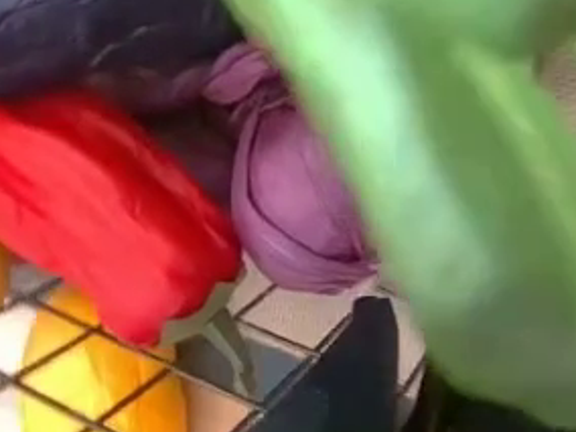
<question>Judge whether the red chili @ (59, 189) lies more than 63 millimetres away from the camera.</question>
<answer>yes</answer>
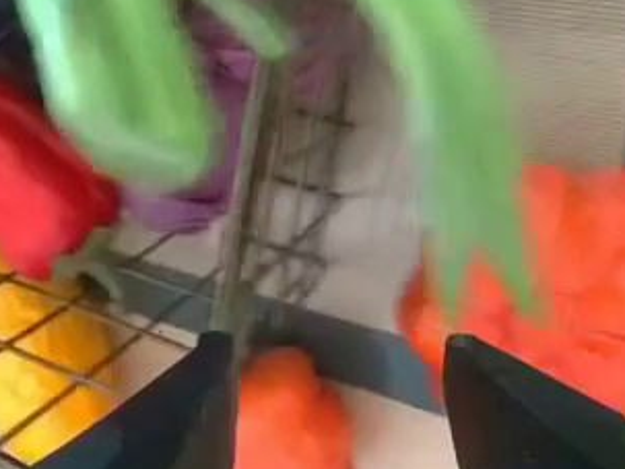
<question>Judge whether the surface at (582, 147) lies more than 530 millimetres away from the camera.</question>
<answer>no</answer>
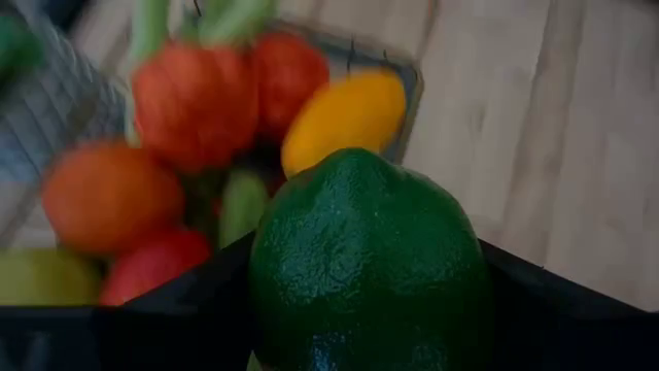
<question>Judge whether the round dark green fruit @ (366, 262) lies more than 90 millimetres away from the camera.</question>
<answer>no</answer>
